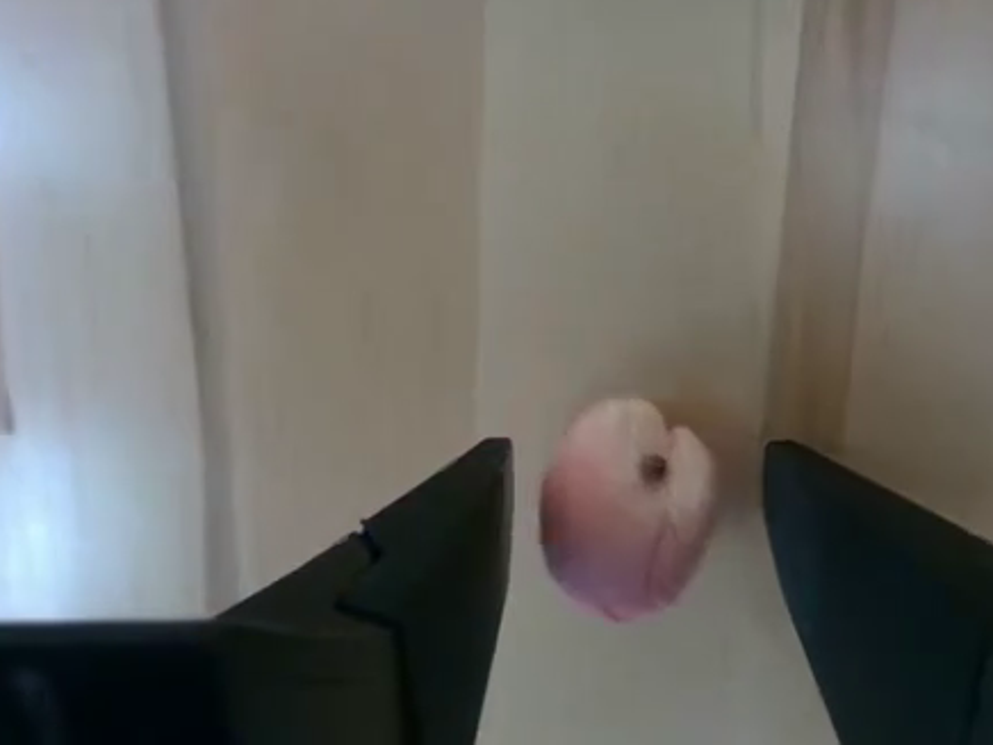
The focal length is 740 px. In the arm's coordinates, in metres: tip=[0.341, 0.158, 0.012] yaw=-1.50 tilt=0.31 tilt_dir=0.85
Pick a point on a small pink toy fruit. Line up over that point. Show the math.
Small pink toy fruit: at (629, 504)
Going straight down, the gripper lands at: (642, 475)
Gap right in the picture ≈ 0.000 m
Gap up in the picture ≈ 0.000 m
Picture right, in the arm's axes = (cos(yaw), sin(yaw)) = (cos(-1.50), sin(-1.50)) = (0.071, -0.997)
Picture up, in the arm's axes = (-sin(yaw), cos(yaw)) = (0.997, 0.071)
Move = gap right × picture right + gap up × picture up = 0.000 × (0.071, -0.997) + 0.000 × (0.997, 0.071) = (0.000, 0.000) m
Target = tip + move = (0.341, 0.158) + (0.000, 0.000) = (0.341, 0.158) m
Length of the move = √(0.000² + 0.000²) = 0.000 m
Lined up before the move (within 0.02 m)? 0.000 < 0.02, so yes
